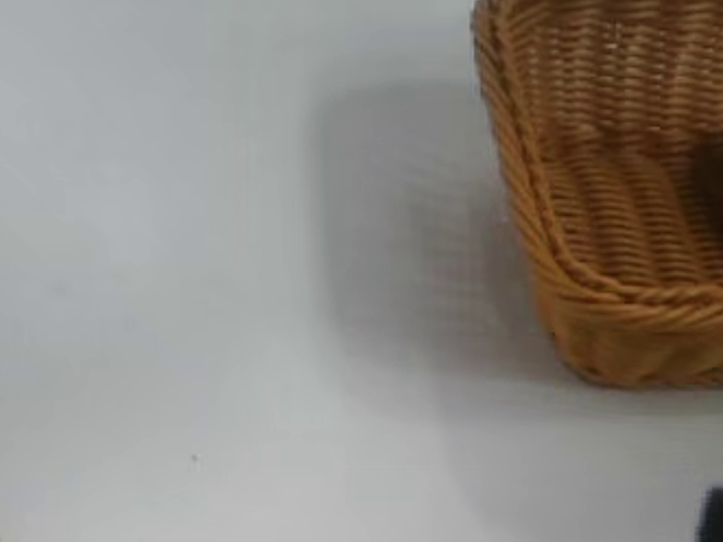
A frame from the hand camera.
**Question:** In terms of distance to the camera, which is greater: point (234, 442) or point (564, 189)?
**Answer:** Point (564, 189), it's more distant.

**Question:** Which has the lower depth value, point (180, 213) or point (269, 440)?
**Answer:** Point (269, 440) is nearer the lens.

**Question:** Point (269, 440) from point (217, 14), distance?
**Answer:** Close to 10.4 in.

